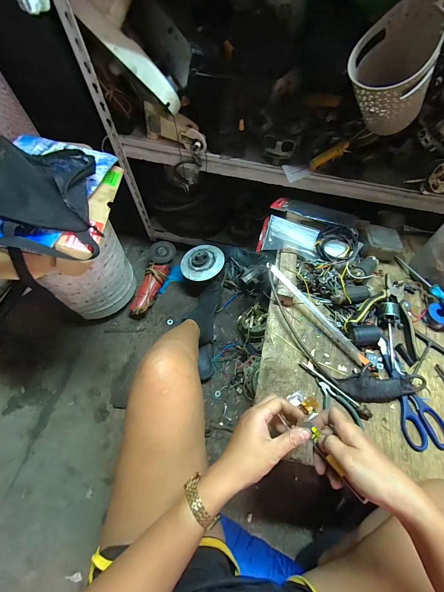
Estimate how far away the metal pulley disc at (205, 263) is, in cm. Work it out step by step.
Endpoints: (180, 263), (224, 263)
True size ≈ 15.5 cm
Size in pixels = 224 - 180 = 44 px
Focal length ≈ 260 px
Distance = focal length × true size / size in pixels = 260 × 15.5 / 44 = 91.6 cm
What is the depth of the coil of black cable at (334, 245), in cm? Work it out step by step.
Endpoints: (315, 243), (358, 243)
True size ≈ 10.1 cm
Size in pixels = 358 - 315 = 43 px
Distance = focal length × true size / size in pixels = 260 × 10.1 / 43 = 61.1 cm
